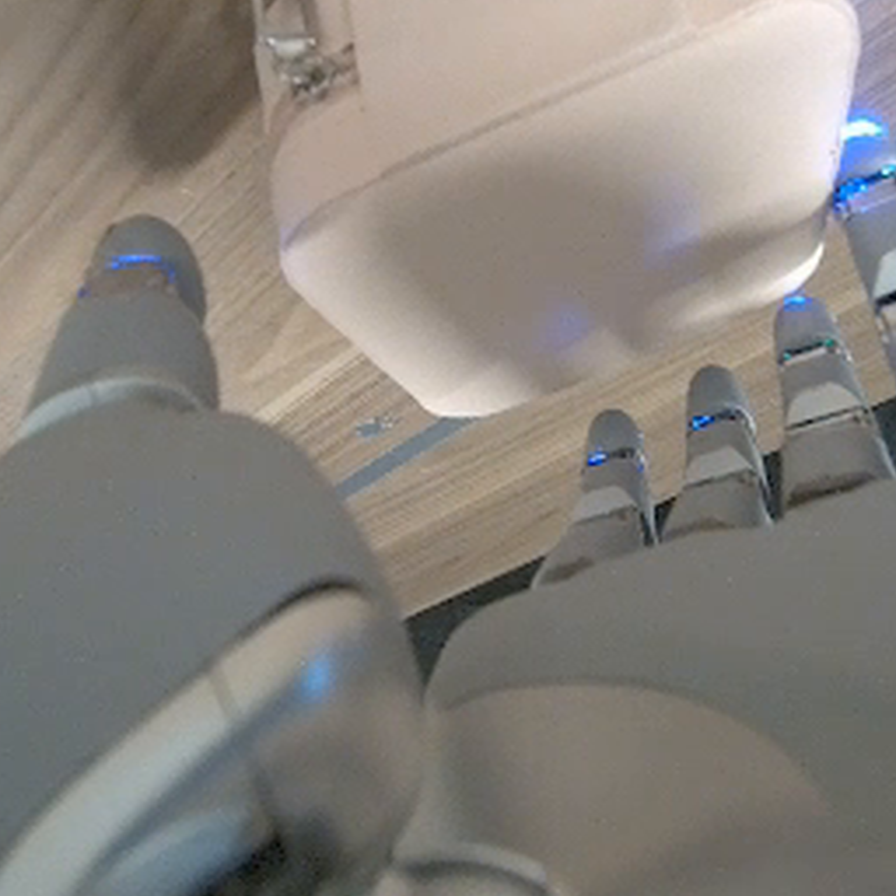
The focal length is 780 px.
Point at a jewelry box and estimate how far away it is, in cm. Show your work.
Location: (561, 110)
Edge pixels: (272, 158), (855, 58)
Size in the image = sqrt((855 - 272)^2 + (158 - 58)^2) = 592 px
True size ≈ 8.8 cm
Depth = focal length * true size / size in the image = 780 * 8.8 / 592 = 11.6 cm
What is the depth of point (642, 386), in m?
0.346
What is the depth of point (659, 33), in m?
0.106
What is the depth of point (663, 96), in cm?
10.9
